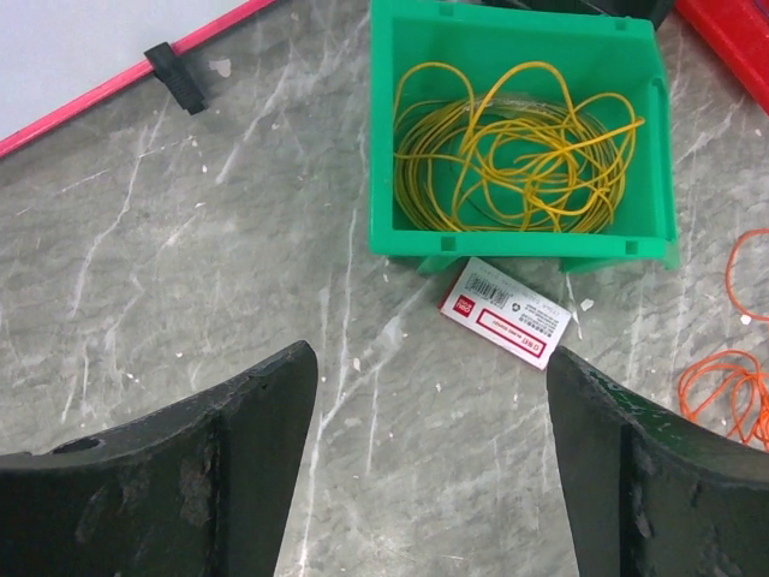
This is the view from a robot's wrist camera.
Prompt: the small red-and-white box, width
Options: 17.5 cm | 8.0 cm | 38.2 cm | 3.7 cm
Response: 3.7 cm

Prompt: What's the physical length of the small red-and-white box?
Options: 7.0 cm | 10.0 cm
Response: 7.0 cm

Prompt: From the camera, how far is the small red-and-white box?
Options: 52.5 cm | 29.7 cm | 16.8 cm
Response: 29.7 cm

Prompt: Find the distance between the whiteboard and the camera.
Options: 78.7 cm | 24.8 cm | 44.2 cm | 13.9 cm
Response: 24.8 cm

